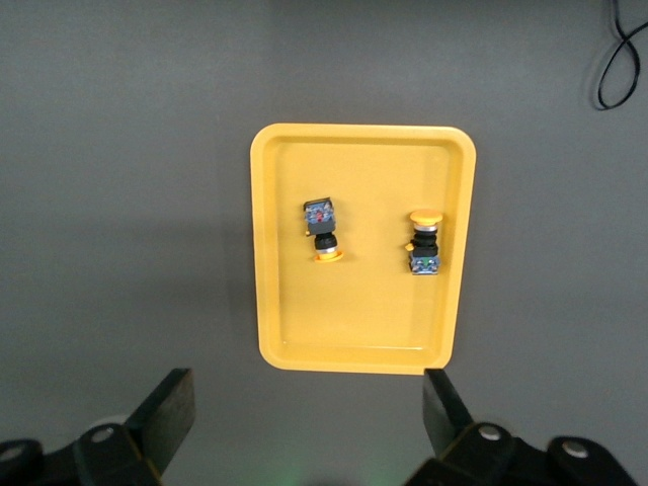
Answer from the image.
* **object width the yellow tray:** 0.264 m
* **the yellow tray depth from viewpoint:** 0.553 m
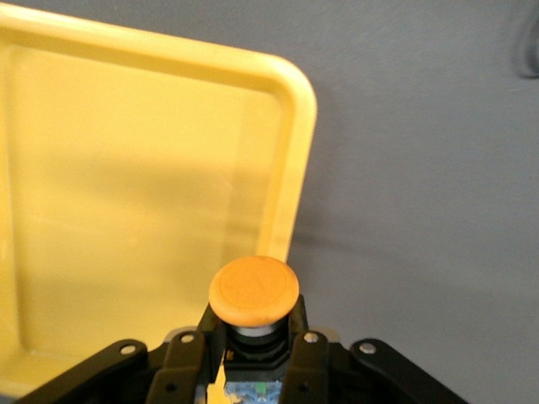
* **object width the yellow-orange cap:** 0.038 m
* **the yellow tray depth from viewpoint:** 0.259 m
